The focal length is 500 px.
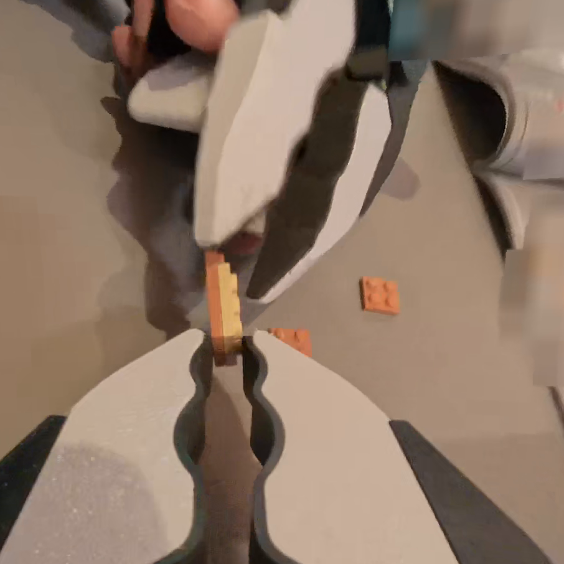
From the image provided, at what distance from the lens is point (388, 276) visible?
236 millimetres

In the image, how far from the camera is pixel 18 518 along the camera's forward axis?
6.5 cm

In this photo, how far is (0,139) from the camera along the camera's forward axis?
210mm

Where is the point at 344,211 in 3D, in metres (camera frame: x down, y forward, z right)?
(-0.020, 0.174, 0.019)

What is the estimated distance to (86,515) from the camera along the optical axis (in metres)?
0.067

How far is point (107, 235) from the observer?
0.199 meters

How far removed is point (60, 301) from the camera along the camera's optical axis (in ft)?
0.574

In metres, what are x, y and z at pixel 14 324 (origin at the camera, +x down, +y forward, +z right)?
(0.016, 0.164, -0.092)

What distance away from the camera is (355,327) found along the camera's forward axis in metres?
0.212

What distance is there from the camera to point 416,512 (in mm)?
74

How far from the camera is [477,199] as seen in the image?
0.953 ft

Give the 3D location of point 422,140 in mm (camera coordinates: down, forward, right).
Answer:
(-73, 307, 75)
